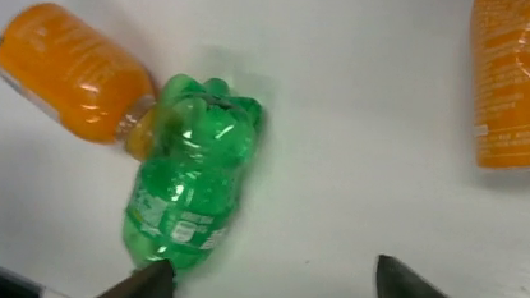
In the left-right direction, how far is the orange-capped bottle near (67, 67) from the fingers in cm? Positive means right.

-12.8

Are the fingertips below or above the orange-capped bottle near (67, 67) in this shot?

below

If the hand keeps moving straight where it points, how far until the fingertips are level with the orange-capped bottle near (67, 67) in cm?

17.4

